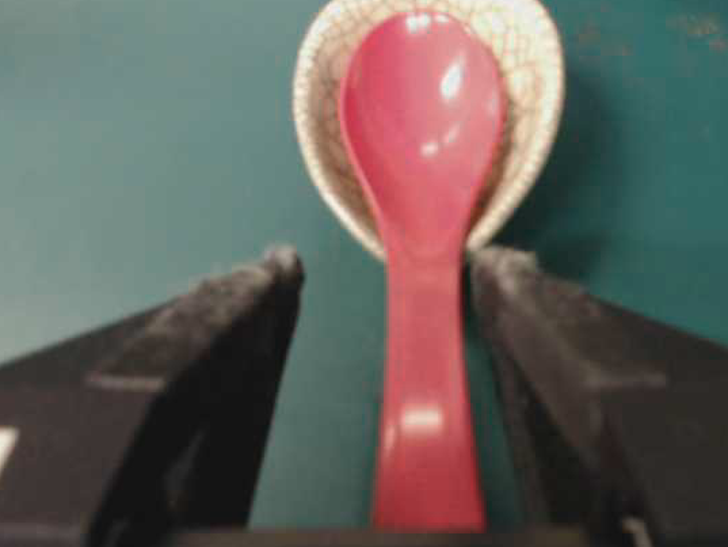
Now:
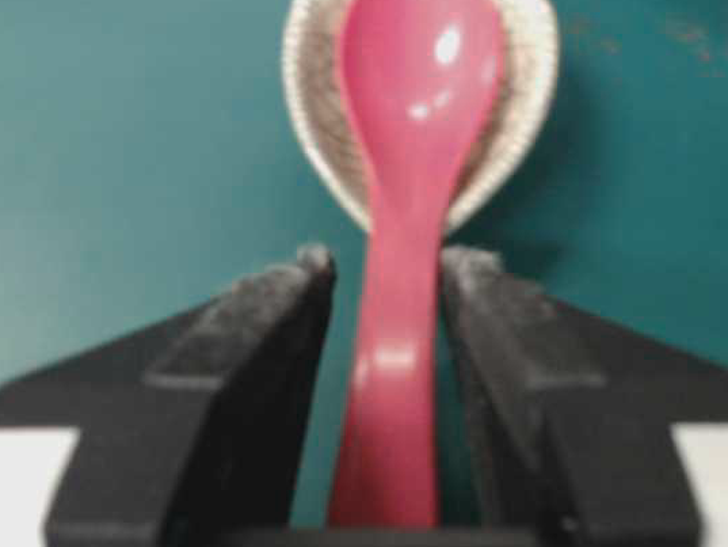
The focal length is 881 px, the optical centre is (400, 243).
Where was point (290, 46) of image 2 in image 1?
[300, 97]
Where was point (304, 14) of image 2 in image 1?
[310, 64]
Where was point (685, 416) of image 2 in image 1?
on the gripper
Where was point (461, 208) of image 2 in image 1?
[480, 233]
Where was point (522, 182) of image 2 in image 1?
[546, 199]
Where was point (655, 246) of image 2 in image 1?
[689, 247]
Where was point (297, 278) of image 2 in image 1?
moved
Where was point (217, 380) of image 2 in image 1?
on the gripper
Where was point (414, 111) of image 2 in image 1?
[424, 150]
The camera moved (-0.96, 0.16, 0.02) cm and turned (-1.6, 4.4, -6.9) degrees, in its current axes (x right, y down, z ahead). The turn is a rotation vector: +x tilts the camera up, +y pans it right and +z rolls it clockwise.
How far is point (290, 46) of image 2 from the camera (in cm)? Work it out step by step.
Same point in image 1: (300, 97)
Lens distortion: small
Without the rotation = (300, 97) rotated by (1.6, -4.4, 6.9) degrees = (250, 55)
Parallax in x = 250 - 290 = -40 px
Pixels from centre = 250 - 400 = -150 px
Depth = (focal length · move right - pixels from centre · move ahead) / parallax = (881 · (-0.96) - (-150) · 0.02) / (-40) = (-845.76 - (-3)) / (-40) = -842.76 / (-40) = 21.1 cm
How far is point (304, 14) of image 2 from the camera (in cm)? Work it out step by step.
Same point in image 1: (310, 64)
Lens distortion: small
Without the rotation = (310, 64) rotated by (1.6, -4.4, 6.9) degrees = (264, 23)
Parallax in x = 264 - 304 = -40 px
Pixels from centre = 264 - 400 = -136 px
Depth = (focal length · move right - pixels from centre · move ahead) / parallax = (881 · (-0.96) - (-136) · 0.02) / (-40) = (-845.76 - (-2.72)) / (-40) = -843.04 / (-40) = 21.1 cm
